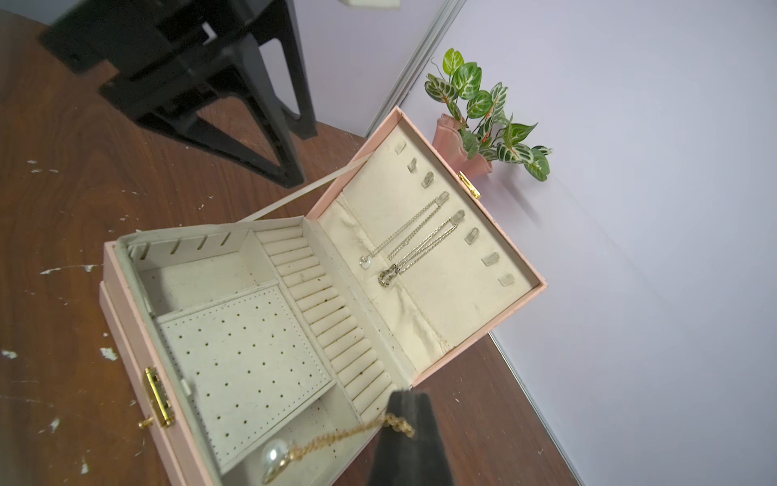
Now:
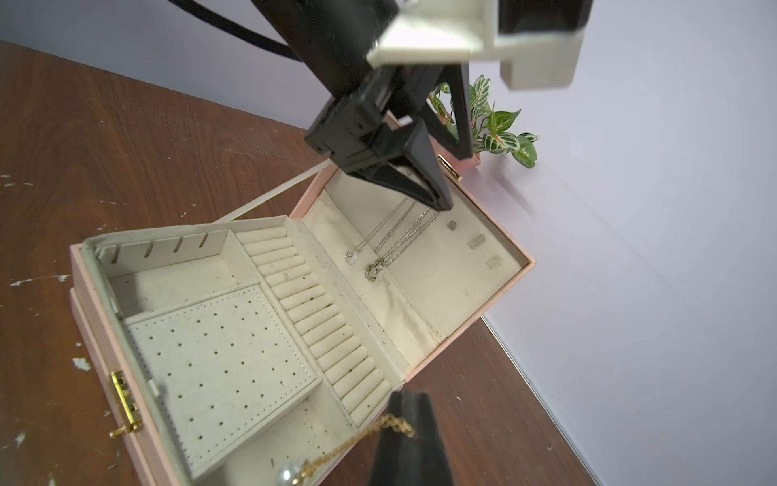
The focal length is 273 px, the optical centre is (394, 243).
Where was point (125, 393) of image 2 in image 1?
[159, 390]
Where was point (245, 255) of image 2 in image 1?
[264, 255]
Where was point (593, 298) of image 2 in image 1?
[593, 312]
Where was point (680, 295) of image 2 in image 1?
[678, 316]
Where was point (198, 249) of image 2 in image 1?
[219, 247]
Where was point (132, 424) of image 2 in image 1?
[166, 420]
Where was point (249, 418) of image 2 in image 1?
[270, 417]
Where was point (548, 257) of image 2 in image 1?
[554, 270]
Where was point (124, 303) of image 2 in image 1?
[153, 300]
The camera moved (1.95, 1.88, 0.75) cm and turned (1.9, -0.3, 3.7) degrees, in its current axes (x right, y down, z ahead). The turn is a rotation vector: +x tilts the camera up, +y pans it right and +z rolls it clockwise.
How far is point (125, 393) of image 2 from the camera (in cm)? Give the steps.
Match in image 1: (159, 390)
Lens distortion: small, but non-square pixels can throw off triangulation
Depth: about 16.9 cm
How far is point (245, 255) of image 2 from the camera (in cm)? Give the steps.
Match in image 1: (264, 255)
Lens distortion: small
With the camera's turn undone = (264, 255) rotated by (-1.9, 0.3, -3.7) degrees = (267, 272)
Disparity in x = 267 - 245 = 22 px
Pixels from centre = 267 - 394 = -127 px
Depth = (focal length * move right - pixels from centre * move ahead) / disparity = (273 * 1.95 - (-127) * 0.75) / 22 = (532.35 - (-95.25)) / 22 = 627.6 / 22 = 28.5 cm
